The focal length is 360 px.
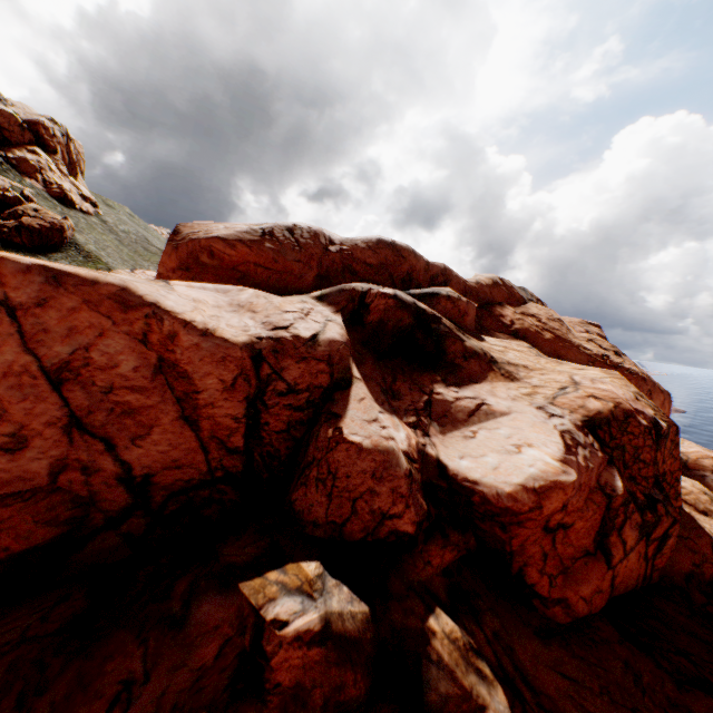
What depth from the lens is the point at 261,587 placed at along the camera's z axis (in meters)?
10.6

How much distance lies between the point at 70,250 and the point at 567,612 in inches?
2466

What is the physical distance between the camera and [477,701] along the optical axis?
388 inches

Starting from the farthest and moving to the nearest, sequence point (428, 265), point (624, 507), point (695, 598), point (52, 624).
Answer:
point (428, 265) → point (695, 598) → point (624, 507) → point (52, 624)

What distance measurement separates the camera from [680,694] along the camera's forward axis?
11.4m

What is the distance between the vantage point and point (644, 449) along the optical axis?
16500mm

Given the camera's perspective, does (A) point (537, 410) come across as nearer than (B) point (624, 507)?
No

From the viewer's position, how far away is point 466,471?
14.1 meters

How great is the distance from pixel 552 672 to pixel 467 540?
433 centimetres

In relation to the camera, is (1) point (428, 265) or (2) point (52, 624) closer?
(2) point (52, 624)

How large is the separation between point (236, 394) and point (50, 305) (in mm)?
7254

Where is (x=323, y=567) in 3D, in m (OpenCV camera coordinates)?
(-1.05, 6.73, 11.37)

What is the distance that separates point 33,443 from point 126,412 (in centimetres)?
282

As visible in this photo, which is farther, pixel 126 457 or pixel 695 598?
pixel 695 598

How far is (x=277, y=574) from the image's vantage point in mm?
11000

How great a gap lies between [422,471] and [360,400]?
391 cm

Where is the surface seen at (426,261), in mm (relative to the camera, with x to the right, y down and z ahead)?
(5399, -7385, 27641)

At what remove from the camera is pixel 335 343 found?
17.0m

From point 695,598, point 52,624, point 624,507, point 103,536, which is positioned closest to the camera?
point 52,624

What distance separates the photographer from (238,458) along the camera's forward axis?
15.3m

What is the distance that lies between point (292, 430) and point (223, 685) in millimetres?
8248

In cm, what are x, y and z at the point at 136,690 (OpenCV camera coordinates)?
(-563, 853, 912)

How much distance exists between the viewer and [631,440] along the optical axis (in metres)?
16.5
